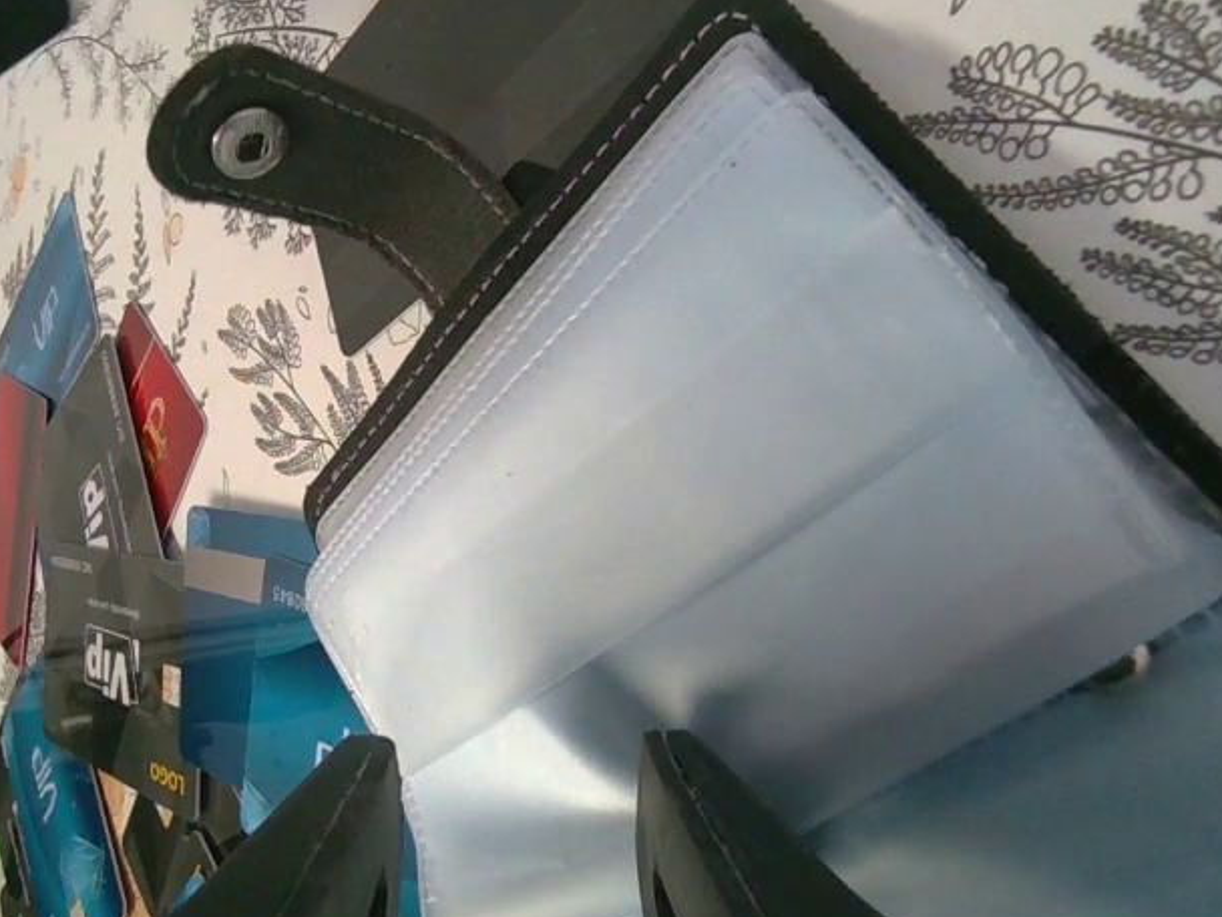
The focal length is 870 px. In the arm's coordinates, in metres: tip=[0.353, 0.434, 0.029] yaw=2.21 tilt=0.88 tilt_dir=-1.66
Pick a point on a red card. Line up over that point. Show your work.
Red card: at (23, 411)
Spot straight below the gripper: (579, 763)
Gap right in the picture ≈ -0.228 m
Gap up in the picture ≈ 0.071 m
Picture right, in the arm's axes = (cos(yaw), sin(yaw)) = (cos(2.21), sin(2.21)) = (-0.597, 0.803)
Picture up, in the arm's axes = (-sin(yaw), cos(yaw)) = (-0.803, -0.597)
Move = gap right × picture right + gap up × picture up = -0.228 × (-0.597, 0.803) + 0.071 × (-0.803, -0.597) = (0.079, -0.225) m
Goal = tip + move = (0.353, 0.434) + (0.079, -0.225) = (0.432, 0.209) m
Length of the move = √(0.079² + (-0.225)²) = 0.238 m
Already lined up (within 0.02 m)? 0.238 ≥ 0.02, so no
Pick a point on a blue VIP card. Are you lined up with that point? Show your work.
Blue VIP card: at (51, 326)
Spot straight below the gripper: (579, 763)
Gap right in the picture ≈ -0.206 m
Gap up in the picture ≈ 0.093 m
Picture right, in the arm's axes = (cos(yaw), sin(yaw)) = (cos(2.21), sin(2.21)) = (-0.597, 0.803)
Picture up, in the arm's axes = (-sin(yaw), cos(yaw)) = (-0.803, -0.597)
Move = gap right × picture right + gap up × picture up = -0.206 × (-0.597, 0.803) + 0.093 × (-0.803, -0.597) = (0.048, -0.221) m
Goal = tip + move = (0.353, 0.434) + (0.048, -0.221) = (0.401, 0.213) m
Length of the move = √(0.048² + (-0.221)²) = 0.226 m
Lined up (within 0.02 m)? 0.226 ≥ 0.02, so no
